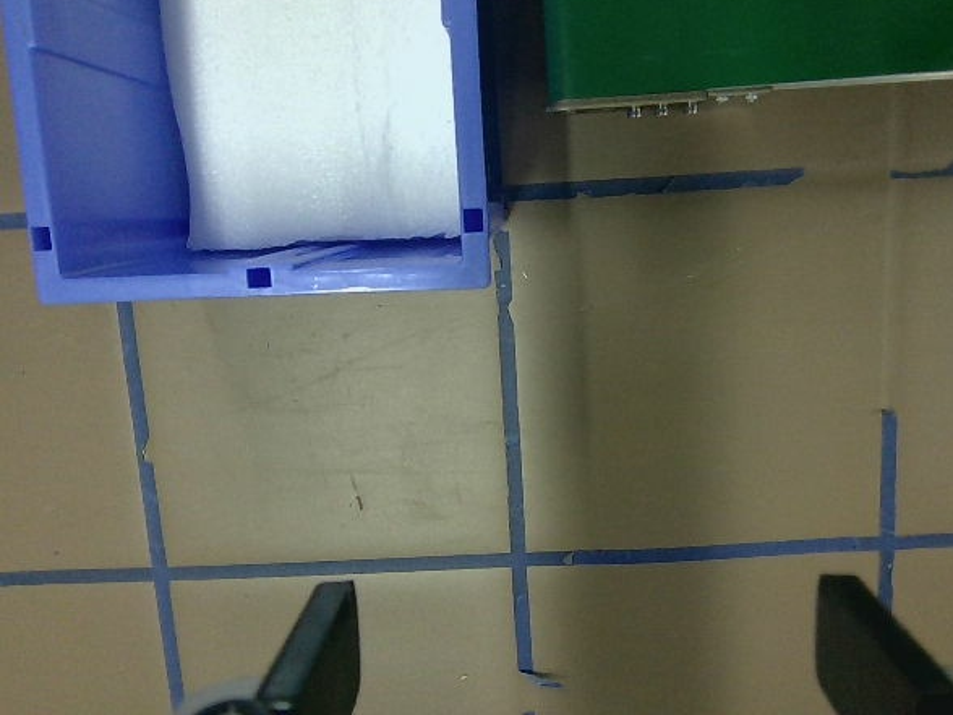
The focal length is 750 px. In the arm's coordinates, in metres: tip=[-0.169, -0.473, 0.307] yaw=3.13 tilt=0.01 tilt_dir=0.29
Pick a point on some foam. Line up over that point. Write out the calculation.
Foam: pixel (308, 42)
Going straight down, the gripper lands at: (553, 360)
Gap right in the picture ≈ -0.133 m
Gap up in the picture ≈ 0.186 m
Picture right, in the arm's axes = (cos(yaw), sin(yaw)) = (cos(3.13), sin(3.13)) = (-1.000, 0.012)
Picture up, in the arm's axes = (-sin(yaw), cos(yaw)) = (-0.012, -1.000)
Move = gap right × picture right + gap up × picture up = -0.133 × (-1.000, 0.012) + 0.186 × (-0.012, -1.000) = (0.131, -0.188) m
Goal = tip + move = (-0.169, -0.473) + (0.131, -0.188) = (-0.038, -0.661) m
Length of the move = √(0.131² + (-0.188)²) = 0.229 m
Already lined up (within 0.02 m)? 0.229 ≥ 0.02, so no
